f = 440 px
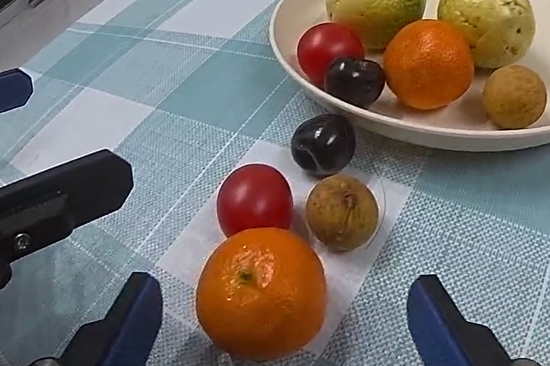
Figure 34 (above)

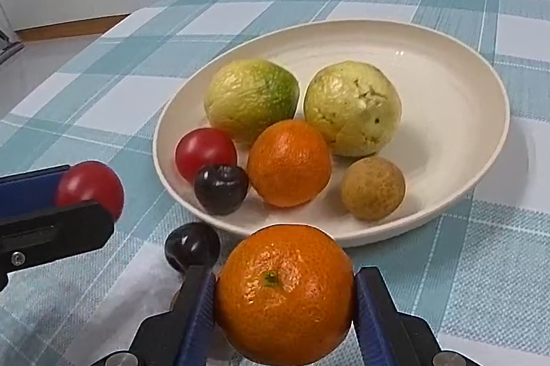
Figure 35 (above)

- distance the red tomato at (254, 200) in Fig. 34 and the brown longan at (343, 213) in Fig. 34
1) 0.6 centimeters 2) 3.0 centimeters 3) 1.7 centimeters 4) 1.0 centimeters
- 2
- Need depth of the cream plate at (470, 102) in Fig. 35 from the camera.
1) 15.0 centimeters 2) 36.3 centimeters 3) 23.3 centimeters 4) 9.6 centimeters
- 3
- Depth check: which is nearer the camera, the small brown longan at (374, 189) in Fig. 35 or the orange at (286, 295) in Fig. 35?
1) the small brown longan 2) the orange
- 2
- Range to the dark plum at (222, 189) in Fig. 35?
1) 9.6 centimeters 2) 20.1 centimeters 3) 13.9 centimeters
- 2
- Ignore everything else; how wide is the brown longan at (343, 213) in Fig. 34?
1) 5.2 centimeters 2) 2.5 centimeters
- 2
